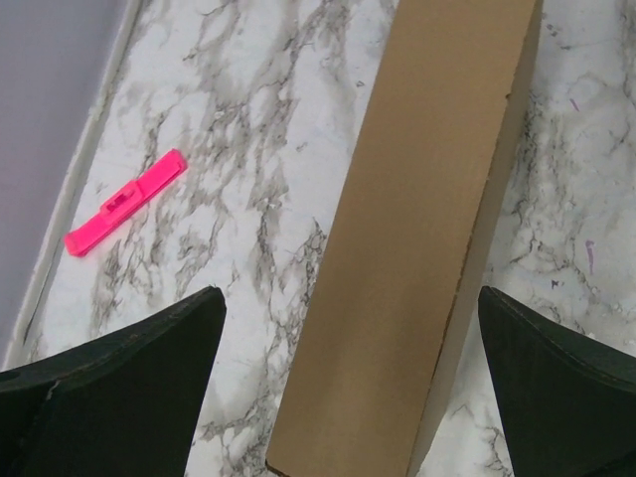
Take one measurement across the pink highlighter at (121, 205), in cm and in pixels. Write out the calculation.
Physical size: about 16.1 cm
Endpoints: (68, 251), (181, 155)
Size in pixels = sqrt((181 - 68)^2 + (251 - 155)^2) = 148 px
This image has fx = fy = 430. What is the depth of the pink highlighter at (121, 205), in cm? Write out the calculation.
Distance from the camera = focal length * physical size / size in pixels = 430 * 16.1 / 148 = 46.8 cm
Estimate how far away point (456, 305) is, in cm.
17.5
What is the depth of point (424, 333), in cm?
17.0
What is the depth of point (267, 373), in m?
0.386
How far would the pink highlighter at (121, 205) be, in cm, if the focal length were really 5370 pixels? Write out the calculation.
Distance from the camera = focal length * physical size / size in pixels = 5370 * 16.1 / 148 = 584.2 cm
